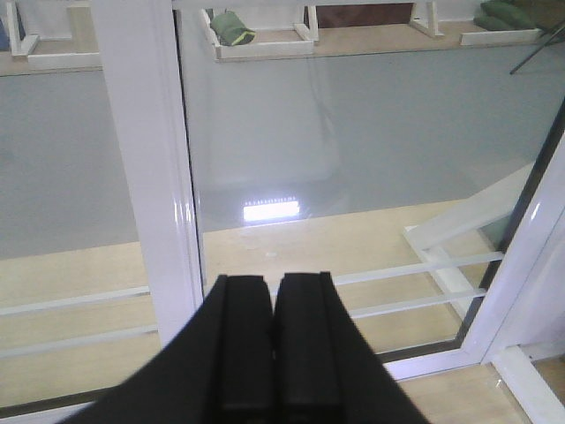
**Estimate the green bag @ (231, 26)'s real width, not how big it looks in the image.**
around 44 mm

